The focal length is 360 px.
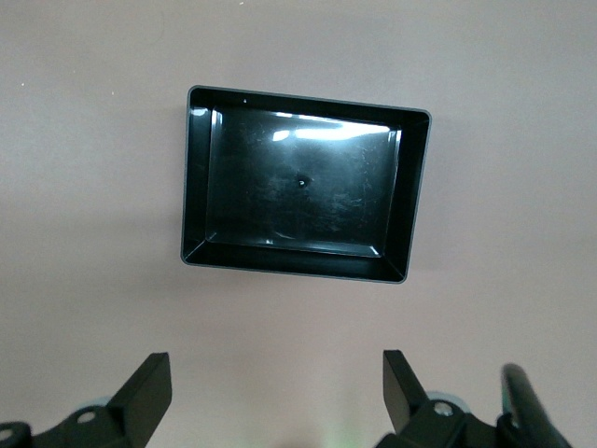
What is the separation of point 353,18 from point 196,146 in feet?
0.992

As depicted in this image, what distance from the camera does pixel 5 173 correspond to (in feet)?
1.885

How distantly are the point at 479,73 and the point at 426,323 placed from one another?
418 mm

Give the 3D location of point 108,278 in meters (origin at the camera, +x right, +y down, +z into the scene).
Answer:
(-0.327, 0.090, 0.611)

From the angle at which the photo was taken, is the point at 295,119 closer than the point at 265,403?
Yes

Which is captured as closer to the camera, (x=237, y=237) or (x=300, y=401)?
(x=237, y=237)

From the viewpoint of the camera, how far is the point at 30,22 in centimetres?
53.6

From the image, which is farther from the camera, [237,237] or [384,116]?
[237,237]

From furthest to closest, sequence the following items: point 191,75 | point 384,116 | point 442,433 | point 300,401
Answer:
point 300,401 → point 191,75 → point 384,116 → point 442,433

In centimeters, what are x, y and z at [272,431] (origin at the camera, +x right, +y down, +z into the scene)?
(-5.2, 38.4, 66.8)

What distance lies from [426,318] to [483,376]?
0.159 meters

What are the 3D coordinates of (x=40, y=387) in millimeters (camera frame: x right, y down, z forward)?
(-471, 294, 647)

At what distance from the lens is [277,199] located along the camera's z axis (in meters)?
0.589

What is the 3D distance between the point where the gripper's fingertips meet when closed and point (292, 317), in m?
0.474

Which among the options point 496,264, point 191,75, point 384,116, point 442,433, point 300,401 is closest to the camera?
point 442,433

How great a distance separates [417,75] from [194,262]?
0.436 m

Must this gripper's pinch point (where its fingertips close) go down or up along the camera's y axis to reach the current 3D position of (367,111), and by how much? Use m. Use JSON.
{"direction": "up", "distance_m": 0.218}

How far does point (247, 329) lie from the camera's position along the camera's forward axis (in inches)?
24.82

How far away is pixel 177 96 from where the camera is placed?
558 mm

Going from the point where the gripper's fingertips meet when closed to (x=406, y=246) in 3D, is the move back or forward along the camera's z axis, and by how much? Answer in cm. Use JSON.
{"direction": "forward", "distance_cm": 35.5}

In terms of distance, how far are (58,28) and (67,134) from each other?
0.155m

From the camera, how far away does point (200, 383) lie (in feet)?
2.128

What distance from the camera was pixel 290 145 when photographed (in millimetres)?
572

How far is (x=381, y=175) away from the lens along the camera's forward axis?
1.910 ft

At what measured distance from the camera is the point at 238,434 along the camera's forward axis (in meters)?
0.669

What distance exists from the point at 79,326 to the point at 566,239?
850mm

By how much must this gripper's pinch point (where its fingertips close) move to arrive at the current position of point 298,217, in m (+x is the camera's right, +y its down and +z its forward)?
(0.008, -0.072, 0.431)
